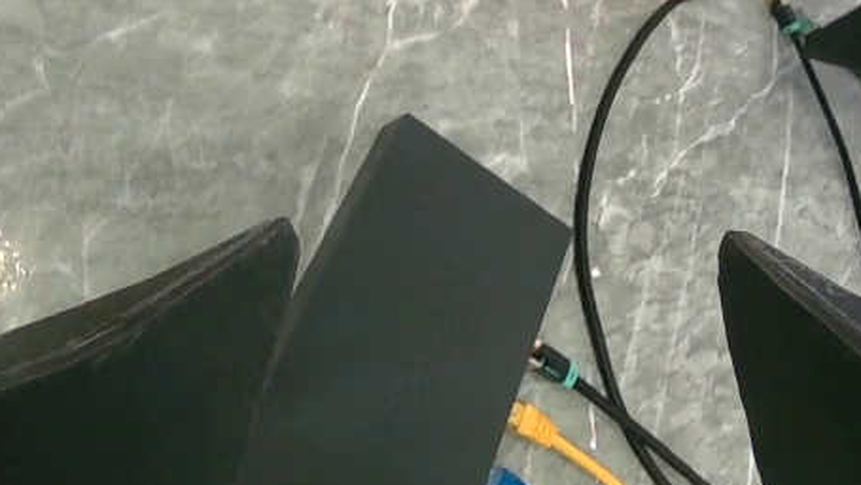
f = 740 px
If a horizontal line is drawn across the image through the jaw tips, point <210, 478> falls below it.
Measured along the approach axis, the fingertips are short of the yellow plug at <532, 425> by 3 centimetres.
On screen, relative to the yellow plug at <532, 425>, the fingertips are higher.
